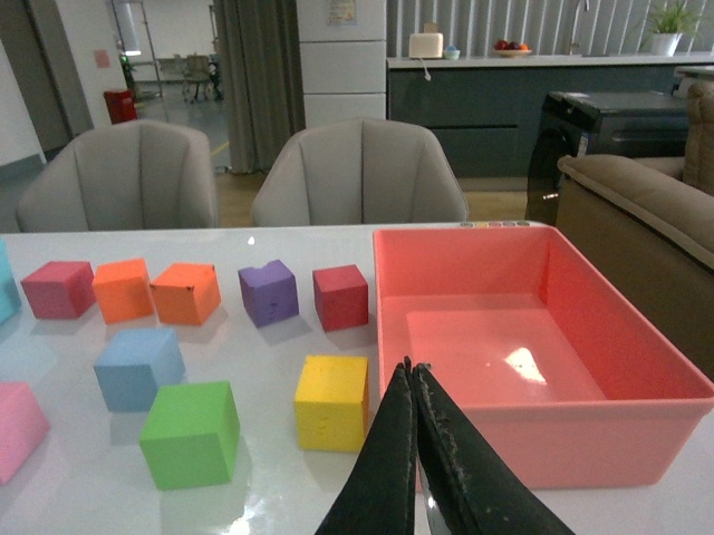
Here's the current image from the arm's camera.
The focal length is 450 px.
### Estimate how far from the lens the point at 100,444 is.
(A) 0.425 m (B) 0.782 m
A

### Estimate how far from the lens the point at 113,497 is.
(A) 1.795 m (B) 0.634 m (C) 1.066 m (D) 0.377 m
D

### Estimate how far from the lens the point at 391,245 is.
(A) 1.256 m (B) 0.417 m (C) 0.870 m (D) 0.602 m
D

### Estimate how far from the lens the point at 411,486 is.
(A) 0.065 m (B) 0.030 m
A

